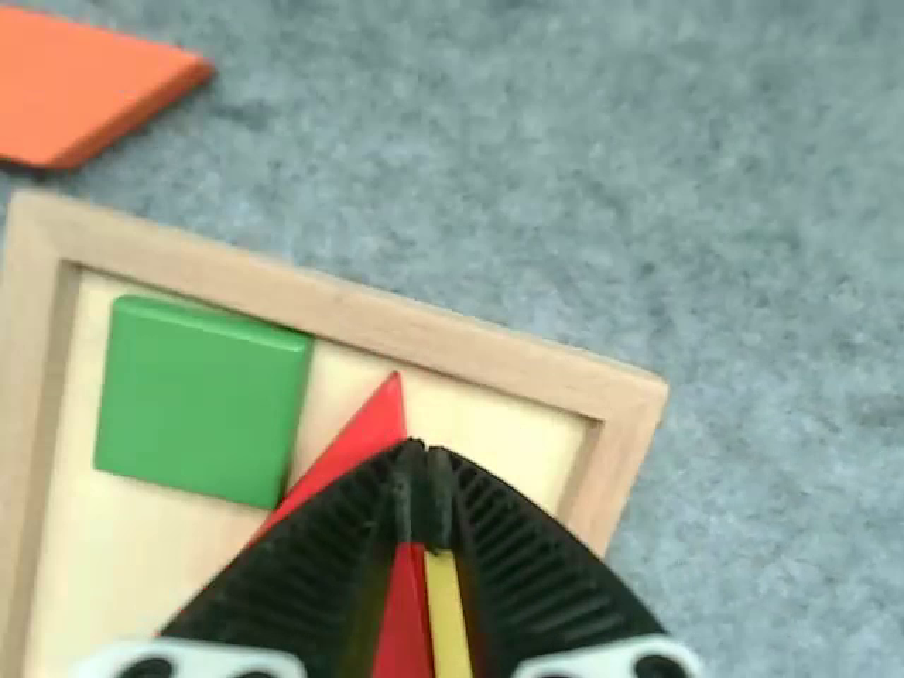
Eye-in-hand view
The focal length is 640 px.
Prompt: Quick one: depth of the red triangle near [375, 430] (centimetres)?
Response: 12.3 cm

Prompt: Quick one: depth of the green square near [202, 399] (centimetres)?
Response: 11.7 cm

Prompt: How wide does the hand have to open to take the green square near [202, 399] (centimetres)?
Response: 3.5 cm

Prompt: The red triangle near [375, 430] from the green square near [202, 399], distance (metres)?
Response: 0.032 m

